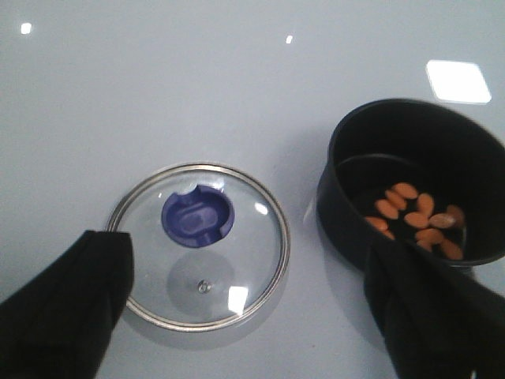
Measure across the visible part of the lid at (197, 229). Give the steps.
Actual size ≈ 16.9 cm
Endpoints: (181, 165), (223, 326)
Size in pixels = √((223 − 181)² + (326 − 165)²) = 166 px
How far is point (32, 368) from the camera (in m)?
0.069
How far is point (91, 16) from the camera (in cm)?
54.3
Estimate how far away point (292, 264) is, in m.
0.368
